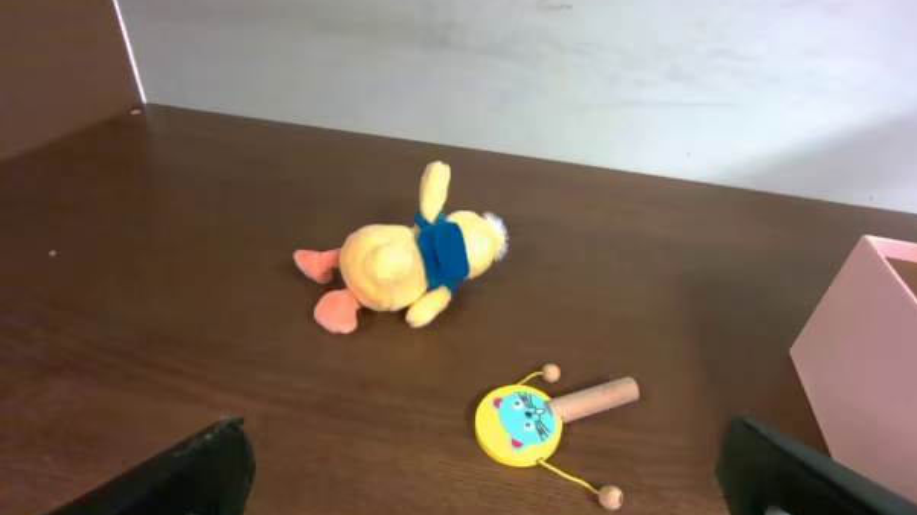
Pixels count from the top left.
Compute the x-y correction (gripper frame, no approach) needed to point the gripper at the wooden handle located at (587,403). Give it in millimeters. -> 59 millimeters to the right, 130 millimeters down
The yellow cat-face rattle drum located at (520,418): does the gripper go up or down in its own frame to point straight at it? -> down
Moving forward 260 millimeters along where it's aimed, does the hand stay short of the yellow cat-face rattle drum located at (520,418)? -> no
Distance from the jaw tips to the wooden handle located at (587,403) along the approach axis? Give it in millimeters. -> 160 millimeters
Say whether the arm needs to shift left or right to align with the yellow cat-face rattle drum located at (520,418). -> right
